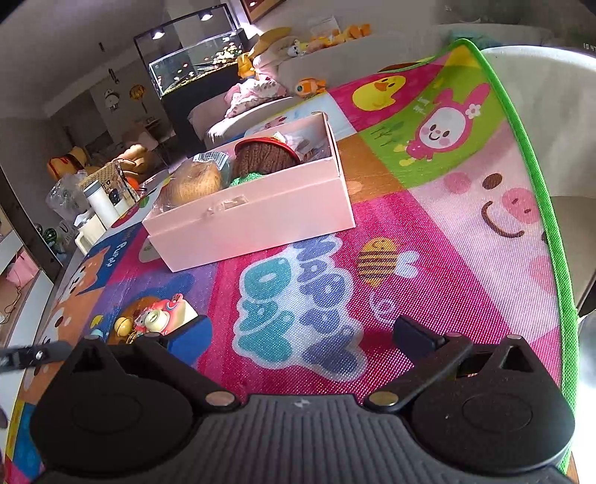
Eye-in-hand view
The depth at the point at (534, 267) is 13.6 cm.
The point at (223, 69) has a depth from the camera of 199.2 cm.
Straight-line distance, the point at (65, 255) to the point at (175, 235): 339.3 cm.
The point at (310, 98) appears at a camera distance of 53.8 cm.
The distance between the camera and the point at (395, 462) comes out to 3.5 cm.
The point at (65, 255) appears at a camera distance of 236.7 cm.
